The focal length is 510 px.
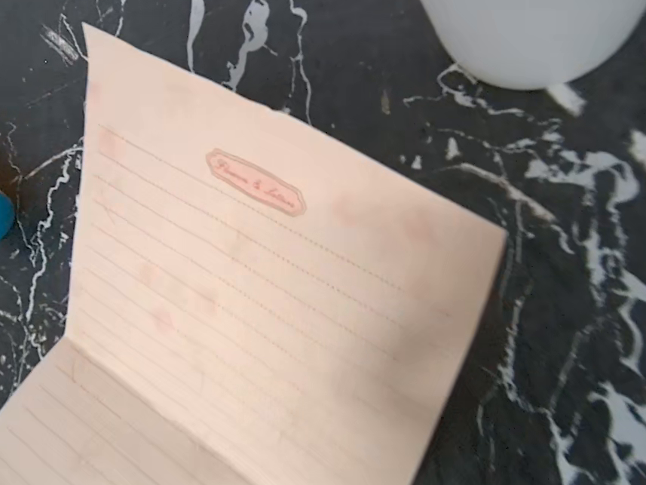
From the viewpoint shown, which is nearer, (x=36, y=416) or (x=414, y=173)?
(x=414, y=173)

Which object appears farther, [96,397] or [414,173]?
[96,397]

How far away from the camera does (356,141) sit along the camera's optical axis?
17.7 cm

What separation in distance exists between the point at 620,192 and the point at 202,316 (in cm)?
13.7

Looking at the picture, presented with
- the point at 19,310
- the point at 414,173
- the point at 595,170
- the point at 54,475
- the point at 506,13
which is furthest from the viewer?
the point at 19,310

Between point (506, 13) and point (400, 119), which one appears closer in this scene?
point (506, 13)

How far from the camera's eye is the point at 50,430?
0.19 meters

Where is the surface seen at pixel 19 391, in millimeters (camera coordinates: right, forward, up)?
(-112, 202, -53)

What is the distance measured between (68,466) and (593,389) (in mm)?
177

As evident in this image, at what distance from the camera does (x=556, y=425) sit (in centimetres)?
13.3

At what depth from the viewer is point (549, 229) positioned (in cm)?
14.6

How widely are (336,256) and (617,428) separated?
90 millimetres

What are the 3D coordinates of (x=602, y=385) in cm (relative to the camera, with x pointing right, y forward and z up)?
(7.9, 13.1, -3.7)

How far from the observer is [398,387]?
14.6 cm

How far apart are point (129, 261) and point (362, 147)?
0.296 ft

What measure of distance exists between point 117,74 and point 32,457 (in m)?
0.13

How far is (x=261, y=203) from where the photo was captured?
0.517ft

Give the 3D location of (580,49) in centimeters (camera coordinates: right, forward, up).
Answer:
(7.2, 13.5, 5.0)

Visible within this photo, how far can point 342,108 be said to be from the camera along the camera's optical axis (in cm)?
18.2

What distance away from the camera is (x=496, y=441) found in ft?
0.45

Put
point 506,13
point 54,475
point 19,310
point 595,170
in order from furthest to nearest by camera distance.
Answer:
point 19,310
point 54,475
point 595,170
point 506,13

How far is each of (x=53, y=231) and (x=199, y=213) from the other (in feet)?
0.26

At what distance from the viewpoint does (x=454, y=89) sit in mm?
168
